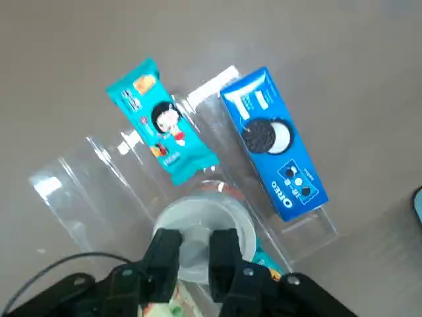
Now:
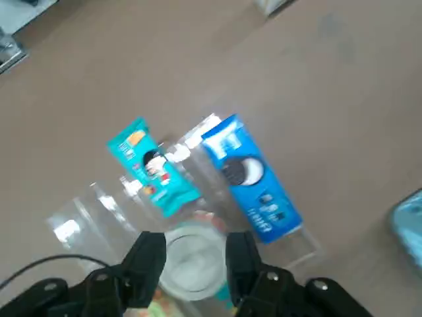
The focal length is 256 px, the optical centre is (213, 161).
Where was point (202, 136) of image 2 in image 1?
[221, 90]
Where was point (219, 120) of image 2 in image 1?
[238, 77]
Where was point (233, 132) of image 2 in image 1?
[260, 89]
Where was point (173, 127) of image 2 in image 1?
[182, 80]
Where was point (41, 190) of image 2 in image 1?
[23, 143]
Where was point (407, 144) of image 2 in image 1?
out of view
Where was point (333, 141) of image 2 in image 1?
[364, 113]
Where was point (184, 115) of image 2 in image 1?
[197, 67]
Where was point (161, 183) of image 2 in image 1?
[175, 143]
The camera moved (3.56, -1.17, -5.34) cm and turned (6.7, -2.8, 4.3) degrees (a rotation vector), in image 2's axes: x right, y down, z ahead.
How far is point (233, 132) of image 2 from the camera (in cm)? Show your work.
In image 1: (260, 89)
Lens distortion: small
Without the rotation = (260, 89) rotated by (-6.7, 2.8, -4.3) degrees = (267, 116)
Disparity in x = 267 - 233 = 34 px
Pixels from centre = 267 - 213 = 54 px
Depth = (focal length * move right - pixels from centre * move ahead) / disparity = (256 * 3.56 - 54 * (-5.34)) / 34 = (911.36 - (-288.36)) / 34 = 1199.72 / 34 = 35.3 cm
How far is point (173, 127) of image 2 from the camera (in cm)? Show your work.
In image 1: (182, 80)
Lens distortion: small
Without the rotation = (182, 80) rotated by (-6.7, 2.8, -4.3) degrees = (191, 114)
Disparity in x = 191 - 173 = 18 px
Pixels from centre = 191 - 213 = -22 px
Depth = (focal length * move right - pixels from centre * move ahead) / disparity = (256 * 3.56 - (-22) * (-5.34)) / 18 = (911.36 - 117.48) / 18 = 793.88 / 18 = 44.1 cm
